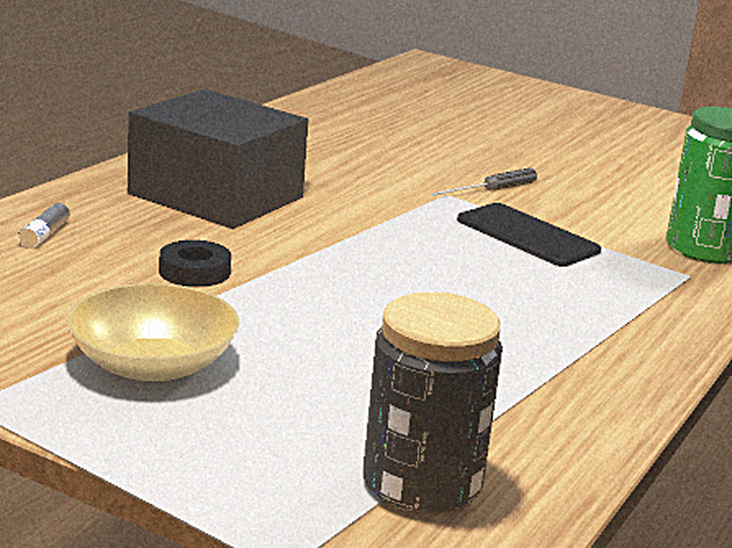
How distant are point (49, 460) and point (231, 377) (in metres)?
0.17

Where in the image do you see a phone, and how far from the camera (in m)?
(529, 234), 1.392 m

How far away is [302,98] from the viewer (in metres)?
1.79

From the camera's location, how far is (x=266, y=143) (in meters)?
1.37

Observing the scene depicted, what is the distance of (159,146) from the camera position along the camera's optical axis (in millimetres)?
1380

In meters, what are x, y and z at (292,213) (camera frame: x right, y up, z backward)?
(-0.078, 0.064, -1.417)

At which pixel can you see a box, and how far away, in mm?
(216, 157), 1344 mm

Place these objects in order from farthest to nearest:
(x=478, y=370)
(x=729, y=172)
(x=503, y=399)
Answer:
(x=729, y=172) > (x=503, y=399) > (x=478, y=370)

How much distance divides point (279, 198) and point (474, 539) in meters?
0.60

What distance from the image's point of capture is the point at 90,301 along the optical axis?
1102mm

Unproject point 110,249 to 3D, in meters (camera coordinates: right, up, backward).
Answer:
(-0.243, 0.024, -1.294)

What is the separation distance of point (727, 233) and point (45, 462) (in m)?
0.75

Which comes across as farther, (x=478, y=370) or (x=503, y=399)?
(x=503, y=399)

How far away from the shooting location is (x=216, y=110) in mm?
1419

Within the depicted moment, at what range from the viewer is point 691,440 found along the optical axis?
2693mm

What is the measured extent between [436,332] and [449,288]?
1.287 feet

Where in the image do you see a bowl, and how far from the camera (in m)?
(153, 329), 1.126 m

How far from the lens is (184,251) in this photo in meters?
1.26

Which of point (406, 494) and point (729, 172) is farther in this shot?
point (729, 172)

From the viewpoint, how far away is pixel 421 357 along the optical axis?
0.88 m
